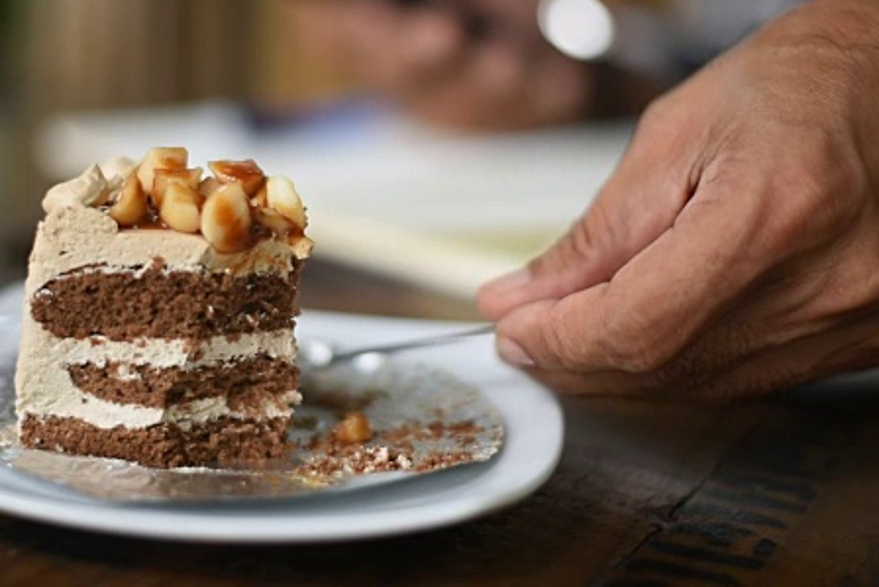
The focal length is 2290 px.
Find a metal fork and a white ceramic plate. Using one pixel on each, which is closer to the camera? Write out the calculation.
Metal fork: at (346, 354), depth ≈ 66.7 cm
White ceramic plate: at (344, 515), depth ≈ 52.4 cm
Comparison: 52.4 < 66.7
Closer: white ceramic plate
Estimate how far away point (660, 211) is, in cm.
61.1
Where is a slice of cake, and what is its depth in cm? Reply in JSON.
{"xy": [165, 313], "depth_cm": 58.8}
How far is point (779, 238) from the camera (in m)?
0.569
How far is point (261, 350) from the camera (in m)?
0.609
